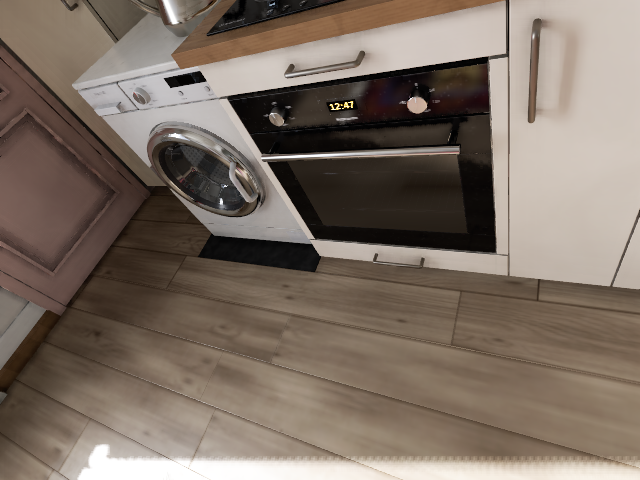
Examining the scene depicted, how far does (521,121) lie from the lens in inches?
28.69

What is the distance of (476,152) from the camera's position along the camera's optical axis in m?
0.821

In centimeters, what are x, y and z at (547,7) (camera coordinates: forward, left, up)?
(56.5, -33.7, 34.5)

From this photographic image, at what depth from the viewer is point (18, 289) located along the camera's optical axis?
5.854 ft

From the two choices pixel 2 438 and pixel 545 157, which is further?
pixel 2 438

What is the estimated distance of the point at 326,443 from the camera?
112.0 centimetres

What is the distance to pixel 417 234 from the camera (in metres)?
1.139

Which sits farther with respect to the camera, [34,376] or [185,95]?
[34,376]

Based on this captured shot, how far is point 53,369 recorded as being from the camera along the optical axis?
1.738 meters

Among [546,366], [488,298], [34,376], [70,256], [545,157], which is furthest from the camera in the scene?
[70,256]

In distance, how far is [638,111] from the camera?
64.1cm

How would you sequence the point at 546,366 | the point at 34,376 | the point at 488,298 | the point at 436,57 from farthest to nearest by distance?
the point at 34,376 → the point at 488,298 → the point at 546,366 → the point at 436,57

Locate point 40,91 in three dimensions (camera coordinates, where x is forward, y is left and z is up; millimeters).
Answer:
(1805, 1323, 703)

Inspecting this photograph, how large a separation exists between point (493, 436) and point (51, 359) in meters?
1.882

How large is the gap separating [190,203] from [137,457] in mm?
973

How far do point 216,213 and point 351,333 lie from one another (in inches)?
28.29

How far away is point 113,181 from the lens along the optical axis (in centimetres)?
215.2

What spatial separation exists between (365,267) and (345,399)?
0.480 metres

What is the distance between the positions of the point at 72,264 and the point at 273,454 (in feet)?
4.970

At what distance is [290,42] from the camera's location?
73.7 centimetres

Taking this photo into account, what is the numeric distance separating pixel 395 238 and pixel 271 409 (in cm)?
68.5

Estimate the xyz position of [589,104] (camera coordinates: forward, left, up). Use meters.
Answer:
(0.659, -0.466, 0.234)
